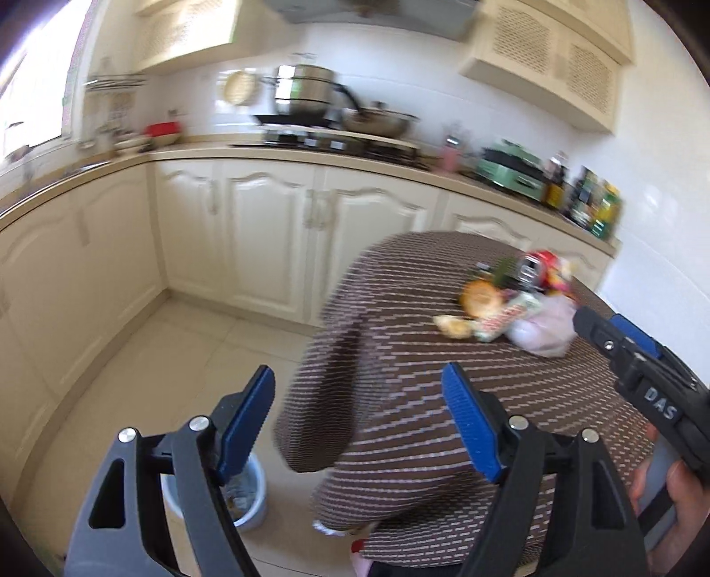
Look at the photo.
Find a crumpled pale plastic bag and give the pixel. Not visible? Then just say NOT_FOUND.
(544, 329)
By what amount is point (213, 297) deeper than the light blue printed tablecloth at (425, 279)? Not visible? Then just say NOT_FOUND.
NOT_FOUND
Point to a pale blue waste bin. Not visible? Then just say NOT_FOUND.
(249, 493)
